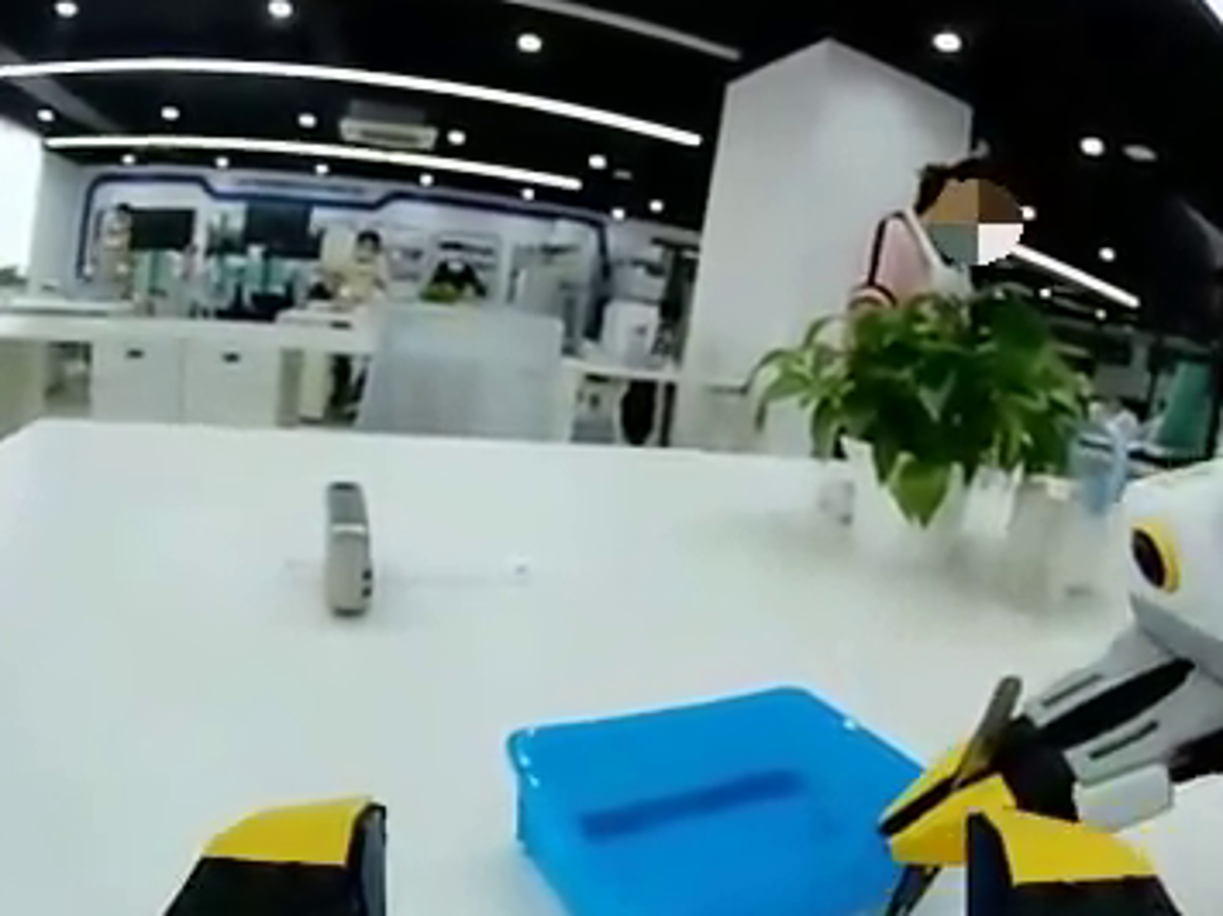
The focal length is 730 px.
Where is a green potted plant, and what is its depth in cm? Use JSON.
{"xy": [945, 390], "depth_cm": 69.6}
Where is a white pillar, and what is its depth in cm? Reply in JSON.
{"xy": [831, 136], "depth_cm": 310.6}
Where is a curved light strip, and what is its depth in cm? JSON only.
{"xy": [149, 63], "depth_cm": 334.8}
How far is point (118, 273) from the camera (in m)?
3.973
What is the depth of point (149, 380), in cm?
207.2
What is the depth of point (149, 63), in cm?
334.8
